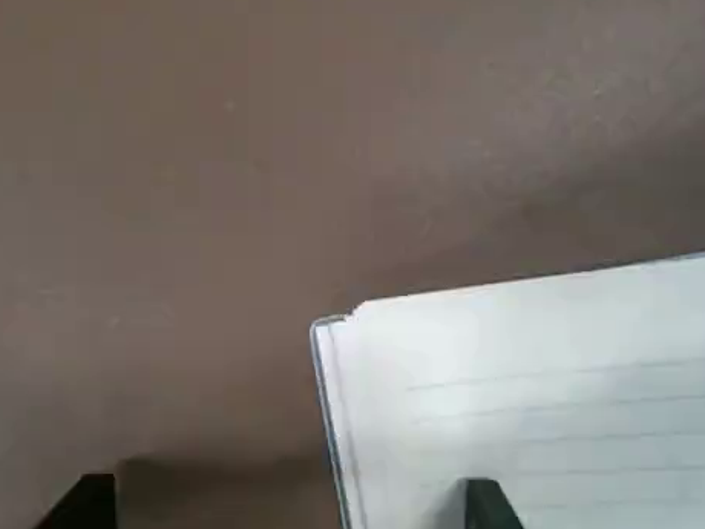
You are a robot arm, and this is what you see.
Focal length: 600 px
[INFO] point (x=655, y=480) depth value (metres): 0.141
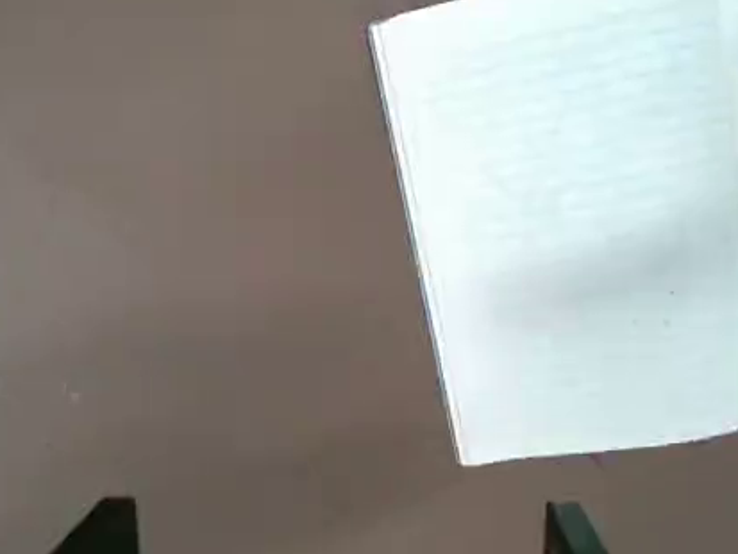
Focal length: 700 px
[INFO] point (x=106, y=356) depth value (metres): 0.347
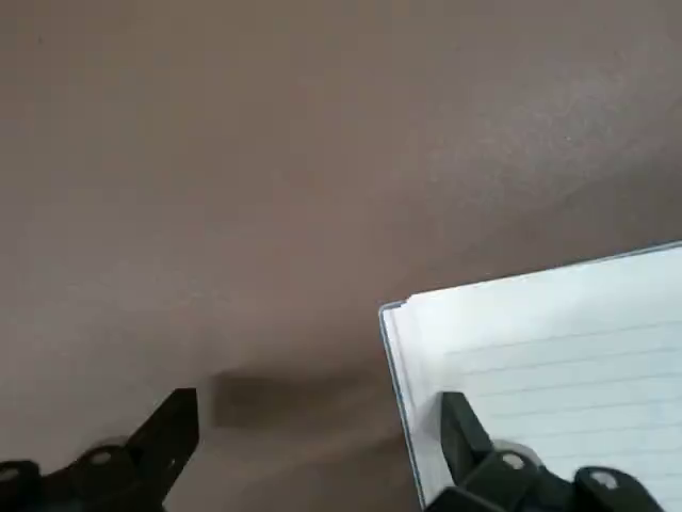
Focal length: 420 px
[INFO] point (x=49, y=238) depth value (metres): 0.166
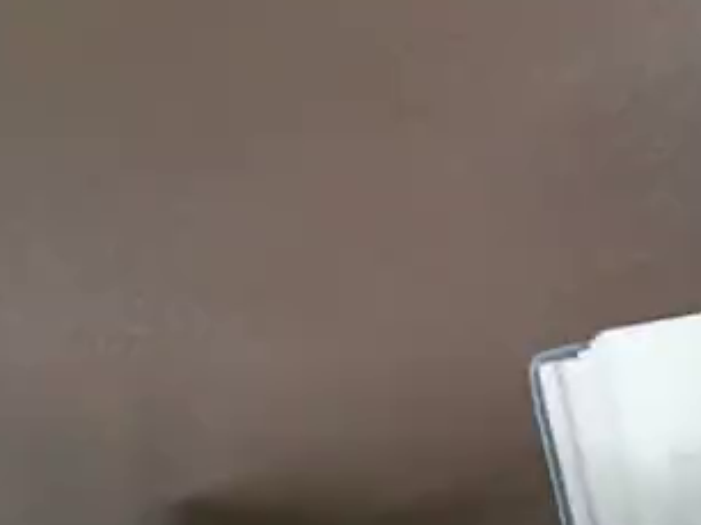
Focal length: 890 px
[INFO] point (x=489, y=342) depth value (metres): 0.151
